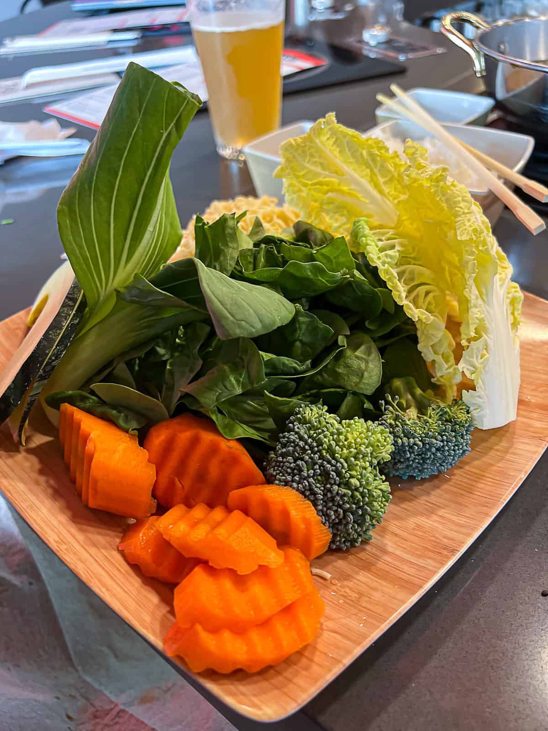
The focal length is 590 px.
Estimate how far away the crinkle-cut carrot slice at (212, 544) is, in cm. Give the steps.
Edges: (156, 524), (283, 555)
Real size ≈ 5.0 cm
Apparent size = √((283 − 156)² + (555 − 524)²) = 131 px
Distance = focal length × real size ÷ apparent size = 590 × 5.0 ÷ 131 = 22.5 cm
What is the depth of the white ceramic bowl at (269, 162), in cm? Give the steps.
Edges: (312, 121), (281, 203)
Real size ≈ 7.5 cm
Apparent size = √((312 − 281)² + (203 − 121)²) = 88 px
Distance = focal length × real size ÷ apparent size = 590 × 7.5 ÷ 88 = 50.3 cm
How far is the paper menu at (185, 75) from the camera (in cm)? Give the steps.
Edges: (52, 116), (324, 59)
Real size ≈ 34.3 cm
Apparent size = √((324 − 52)² + (116 − 59)²) = 278 px
Distance = focal length × real size ÷ apparent size = 590 × 34.3 ÷ 278 = 72.8 cm
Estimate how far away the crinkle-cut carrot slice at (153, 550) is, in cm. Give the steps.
Edges: (131, 524), (181, 582)
Real size ≈ 3.0 cm
Apparent size = √((181 − 131)² + (582 − 524)²) = 77 px
Distance = focal length × real size ÷ apparent size = 590 × 3.0 ÷ 77 = 23.0 cm
